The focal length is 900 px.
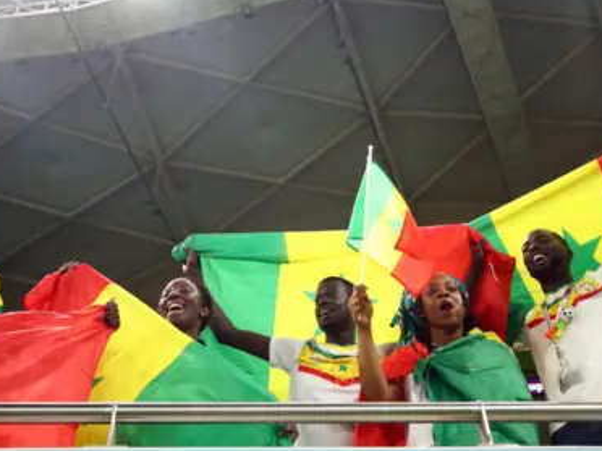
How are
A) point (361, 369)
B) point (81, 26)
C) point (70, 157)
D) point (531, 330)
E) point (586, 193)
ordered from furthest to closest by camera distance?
point (70, 157) → point (81, 26) → point (586, 193) → point (531, 330) → point (361, 369)

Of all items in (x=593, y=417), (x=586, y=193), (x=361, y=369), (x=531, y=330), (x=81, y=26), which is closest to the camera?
(x=593, y=417)

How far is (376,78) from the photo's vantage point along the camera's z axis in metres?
13.0

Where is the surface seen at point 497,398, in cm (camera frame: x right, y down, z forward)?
(81, 72, 384)

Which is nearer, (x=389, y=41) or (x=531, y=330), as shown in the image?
(x=531, y=330)

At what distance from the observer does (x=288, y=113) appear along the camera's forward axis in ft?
43.9

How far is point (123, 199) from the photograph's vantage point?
1444 centimetres

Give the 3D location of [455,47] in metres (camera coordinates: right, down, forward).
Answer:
(2.14, -2.48, 12.67)

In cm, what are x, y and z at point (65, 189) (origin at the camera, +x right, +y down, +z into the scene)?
(-377, -57, 1422)

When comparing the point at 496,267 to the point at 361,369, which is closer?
the point at 361,369

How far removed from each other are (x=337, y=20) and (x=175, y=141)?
3198 mm

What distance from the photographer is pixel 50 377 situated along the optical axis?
400cm

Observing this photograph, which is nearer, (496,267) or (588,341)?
(588,341)

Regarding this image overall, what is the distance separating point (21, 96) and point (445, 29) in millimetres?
6093

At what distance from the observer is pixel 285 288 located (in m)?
6.50

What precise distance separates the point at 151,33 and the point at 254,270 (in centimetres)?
616

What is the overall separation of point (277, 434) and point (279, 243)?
2.38 meters

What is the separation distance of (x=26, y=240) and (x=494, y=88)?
7.91 meters

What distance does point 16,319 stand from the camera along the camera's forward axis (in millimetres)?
4293

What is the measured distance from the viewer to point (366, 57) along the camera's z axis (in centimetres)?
1279

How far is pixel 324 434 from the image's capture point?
405 centimetres

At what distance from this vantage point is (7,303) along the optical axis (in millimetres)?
15721

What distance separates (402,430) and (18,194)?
11560mm
